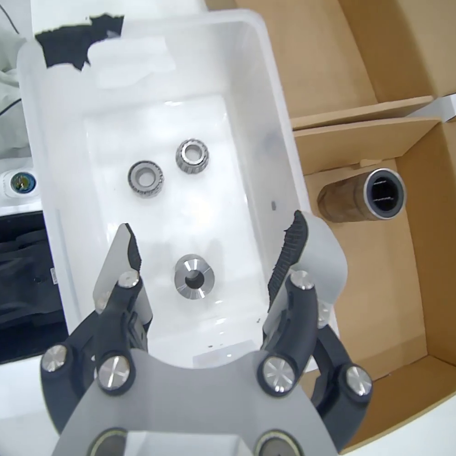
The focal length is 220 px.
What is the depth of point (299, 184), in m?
0.17
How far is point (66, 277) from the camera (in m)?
0.15
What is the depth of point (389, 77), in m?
0.26
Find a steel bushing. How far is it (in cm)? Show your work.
Location: (192, 157)
Edge pixels: (192, 138), (192, 173)
Size in pixels = 173 - 138 = 35 px
Real size: about 3.8 cm
Distance = focal length * real size / size in pixels = 220 * 3.8 / 35 = 23.9 cm
